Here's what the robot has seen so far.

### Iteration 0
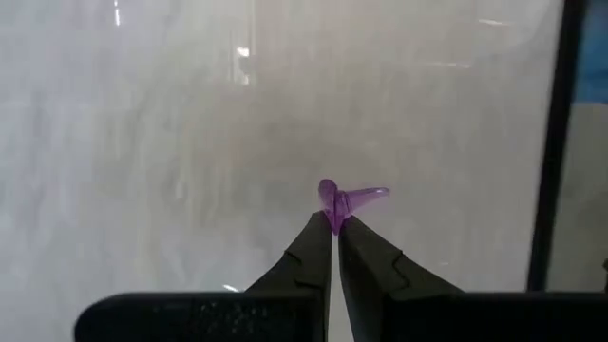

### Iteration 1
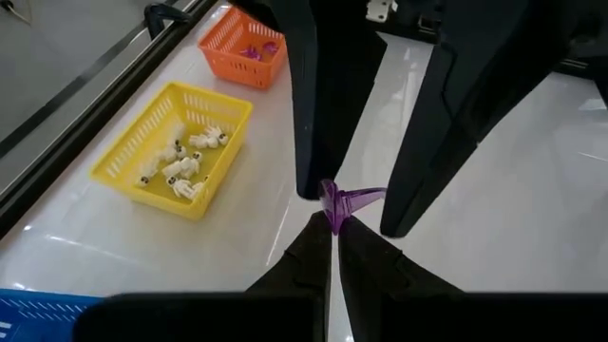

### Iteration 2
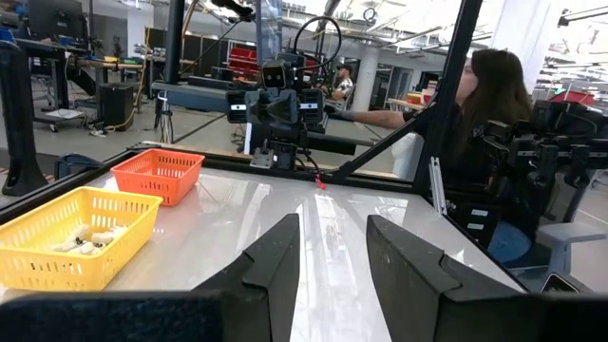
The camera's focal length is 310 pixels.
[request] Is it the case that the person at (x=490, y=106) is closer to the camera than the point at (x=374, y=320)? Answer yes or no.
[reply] No
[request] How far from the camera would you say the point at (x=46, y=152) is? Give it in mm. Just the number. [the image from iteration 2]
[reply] 2842
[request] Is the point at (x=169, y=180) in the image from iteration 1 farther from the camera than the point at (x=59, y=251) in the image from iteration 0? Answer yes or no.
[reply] Yes
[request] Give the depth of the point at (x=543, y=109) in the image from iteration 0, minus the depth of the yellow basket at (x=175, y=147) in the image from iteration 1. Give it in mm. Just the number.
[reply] -229
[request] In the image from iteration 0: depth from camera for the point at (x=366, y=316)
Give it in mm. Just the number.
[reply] 71
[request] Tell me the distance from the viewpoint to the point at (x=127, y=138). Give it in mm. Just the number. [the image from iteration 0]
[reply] 100
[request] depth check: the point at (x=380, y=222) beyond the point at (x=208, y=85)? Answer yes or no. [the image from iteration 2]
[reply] No
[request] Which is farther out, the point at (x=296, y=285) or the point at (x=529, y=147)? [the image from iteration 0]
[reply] point at (x=529, y=147)
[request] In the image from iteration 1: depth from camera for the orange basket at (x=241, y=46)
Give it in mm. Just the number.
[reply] 512
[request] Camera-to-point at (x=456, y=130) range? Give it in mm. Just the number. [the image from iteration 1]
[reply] 77
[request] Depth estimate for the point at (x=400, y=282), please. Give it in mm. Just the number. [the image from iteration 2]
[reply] 77
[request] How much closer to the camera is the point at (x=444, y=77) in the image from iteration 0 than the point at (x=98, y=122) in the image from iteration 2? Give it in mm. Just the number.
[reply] 3548
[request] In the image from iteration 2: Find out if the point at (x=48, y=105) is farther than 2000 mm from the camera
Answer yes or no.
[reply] Yes
